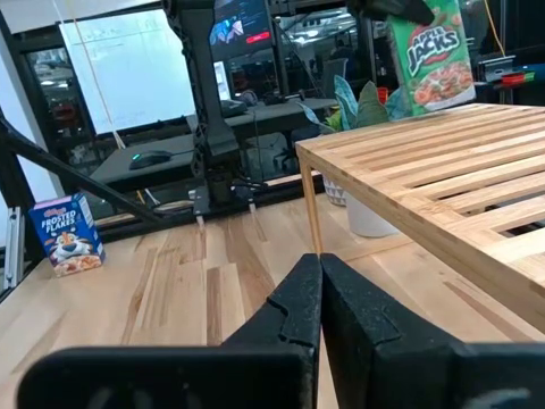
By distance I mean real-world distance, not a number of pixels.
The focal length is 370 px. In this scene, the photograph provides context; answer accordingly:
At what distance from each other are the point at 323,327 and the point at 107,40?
3.886 metres

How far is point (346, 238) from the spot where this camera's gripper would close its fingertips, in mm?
469

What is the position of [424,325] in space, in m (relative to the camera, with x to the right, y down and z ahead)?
(0.027, 0.021, 0.063)

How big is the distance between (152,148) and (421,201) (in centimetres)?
127.8

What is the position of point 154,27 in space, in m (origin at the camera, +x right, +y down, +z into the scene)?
(-1.059, -1.594, 3.356)

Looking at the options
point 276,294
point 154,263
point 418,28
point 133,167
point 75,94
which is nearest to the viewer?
point 276,294

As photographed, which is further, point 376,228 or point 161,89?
point 161,89

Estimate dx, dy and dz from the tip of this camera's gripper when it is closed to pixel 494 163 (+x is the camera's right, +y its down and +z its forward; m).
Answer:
(0.142, -0.048, 0.144)

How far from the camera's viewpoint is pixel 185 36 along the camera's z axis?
62.3 cm

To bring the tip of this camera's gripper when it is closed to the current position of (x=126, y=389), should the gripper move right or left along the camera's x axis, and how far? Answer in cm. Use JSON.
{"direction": "left", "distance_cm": 2.9}

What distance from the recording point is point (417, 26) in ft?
1.334

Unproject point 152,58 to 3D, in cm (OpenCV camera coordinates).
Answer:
(-109.5, -133.5, 340.9)

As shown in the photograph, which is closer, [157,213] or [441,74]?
[441,74]

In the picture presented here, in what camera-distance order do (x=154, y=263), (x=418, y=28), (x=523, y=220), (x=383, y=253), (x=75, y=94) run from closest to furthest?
(x=523, y=220), (x=418, y=28), (x=383, y=253), (x=154, y=263), (x=75, y=94)

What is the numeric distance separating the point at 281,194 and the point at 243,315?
394 mm

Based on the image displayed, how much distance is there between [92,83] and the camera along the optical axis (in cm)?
340.9

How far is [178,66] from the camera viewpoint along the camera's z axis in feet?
11.357

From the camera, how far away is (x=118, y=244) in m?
0.726

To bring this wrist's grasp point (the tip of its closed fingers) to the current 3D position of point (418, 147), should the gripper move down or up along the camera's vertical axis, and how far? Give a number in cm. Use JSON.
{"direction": "up", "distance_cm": 7.0}

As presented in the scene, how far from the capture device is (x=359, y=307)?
7.0cm

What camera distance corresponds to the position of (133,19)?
10.950 ft

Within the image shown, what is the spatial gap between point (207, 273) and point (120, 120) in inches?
131.87

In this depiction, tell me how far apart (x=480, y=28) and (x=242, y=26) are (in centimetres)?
317.8

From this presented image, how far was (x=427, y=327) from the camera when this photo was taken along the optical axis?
0.205 feet

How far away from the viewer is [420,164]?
27.3cm

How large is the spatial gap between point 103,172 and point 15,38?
3.042m

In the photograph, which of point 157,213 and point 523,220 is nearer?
point 523,220
